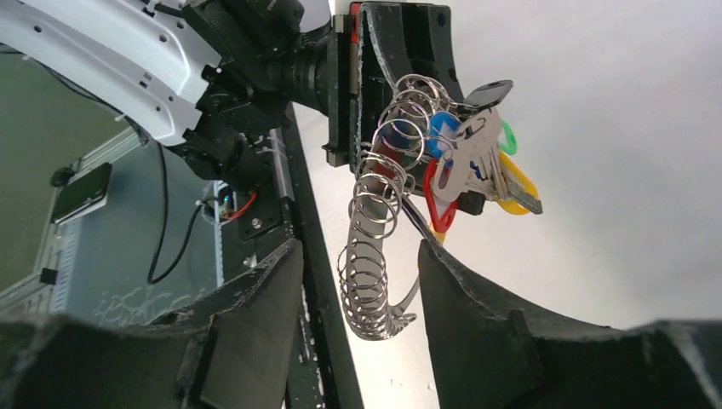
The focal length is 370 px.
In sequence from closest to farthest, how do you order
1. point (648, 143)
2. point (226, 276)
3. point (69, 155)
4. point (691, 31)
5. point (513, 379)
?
point (513, 379) < point (648, 143) < point (691, 31) < point (226, 276) < point (69, 155)

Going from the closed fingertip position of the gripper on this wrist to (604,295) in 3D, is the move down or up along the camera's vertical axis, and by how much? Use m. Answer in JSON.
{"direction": "down", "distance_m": 0.061}

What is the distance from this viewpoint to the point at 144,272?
22.80 inches

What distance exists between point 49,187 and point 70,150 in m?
0.100

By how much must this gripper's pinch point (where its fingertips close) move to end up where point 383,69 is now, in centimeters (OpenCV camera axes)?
(1.2, -9.0, 4.7)

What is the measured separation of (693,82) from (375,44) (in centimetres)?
36.0

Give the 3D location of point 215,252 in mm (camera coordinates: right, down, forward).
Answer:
(-215, 69, 528)

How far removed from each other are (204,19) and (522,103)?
34.6 cm

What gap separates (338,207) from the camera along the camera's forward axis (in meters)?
0.475

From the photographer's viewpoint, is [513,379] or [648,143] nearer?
[513,379]

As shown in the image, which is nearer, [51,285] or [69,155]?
[51,285]

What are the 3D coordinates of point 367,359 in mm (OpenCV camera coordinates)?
(3, 159, 377)

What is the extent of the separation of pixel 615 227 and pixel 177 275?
55.6 cm

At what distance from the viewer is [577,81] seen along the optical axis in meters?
0.409

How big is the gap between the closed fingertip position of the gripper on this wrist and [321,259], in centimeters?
31.5

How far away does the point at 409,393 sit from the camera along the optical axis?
0.346 m

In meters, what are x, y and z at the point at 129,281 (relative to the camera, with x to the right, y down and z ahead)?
(-0.378, 0.124, 0.585)

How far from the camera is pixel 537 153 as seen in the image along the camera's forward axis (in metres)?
0.394

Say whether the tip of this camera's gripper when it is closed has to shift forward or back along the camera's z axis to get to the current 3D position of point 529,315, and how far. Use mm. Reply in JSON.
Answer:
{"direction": "back", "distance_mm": 73}

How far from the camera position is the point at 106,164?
0.752 m

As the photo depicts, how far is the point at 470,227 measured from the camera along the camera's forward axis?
1.279ft

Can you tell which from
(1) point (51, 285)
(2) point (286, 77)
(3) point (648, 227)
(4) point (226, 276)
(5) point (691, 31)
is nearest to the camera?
(2) point (286, 77)

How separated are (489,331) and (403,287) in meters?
0.332

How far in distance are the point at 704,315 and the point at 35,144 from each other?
122.2 centimetres

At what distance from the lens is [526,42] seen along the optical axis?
18.15 inches

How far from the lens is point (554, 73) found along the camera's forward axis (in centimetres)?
42.5
